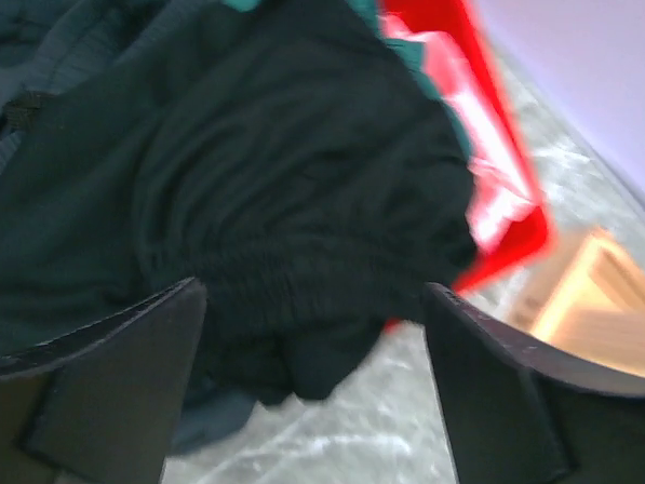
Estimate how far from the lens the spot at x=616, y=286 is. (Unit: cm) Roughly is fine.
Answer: Around 46 cm.
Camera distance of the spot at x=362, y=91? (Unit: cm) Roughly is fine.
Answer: About 22 cm.
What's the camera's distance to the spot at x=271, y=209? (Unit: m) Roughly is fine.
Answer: It's roughly 0.20 m from the lens.
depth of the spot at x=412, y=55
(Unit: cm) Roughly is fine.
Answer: Estimated at 30 cm.
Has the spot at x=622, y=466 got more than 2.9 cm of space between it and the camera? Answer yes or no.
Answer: yes
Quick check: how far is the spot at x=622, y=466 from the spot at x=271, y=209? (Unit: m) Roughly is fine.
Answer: They're about 0.17 m apart.
